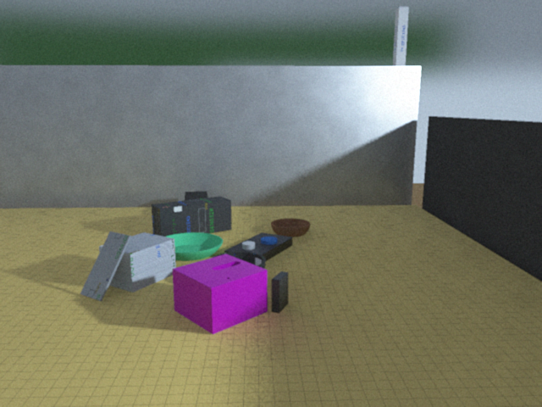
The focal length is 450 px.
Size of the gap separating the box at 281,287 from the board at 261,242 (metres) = 0.169
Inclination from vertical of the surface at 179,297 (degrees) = 0
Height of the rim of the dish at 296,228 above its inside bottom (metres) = 0.019
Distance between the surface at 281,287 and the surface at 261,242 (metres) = 0.284
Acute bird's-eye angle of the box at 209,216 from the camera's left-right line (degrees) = 33
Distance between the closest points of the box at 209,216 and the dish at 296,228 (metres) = 0.099
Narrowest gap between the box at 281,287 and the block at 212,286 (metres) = 0.006
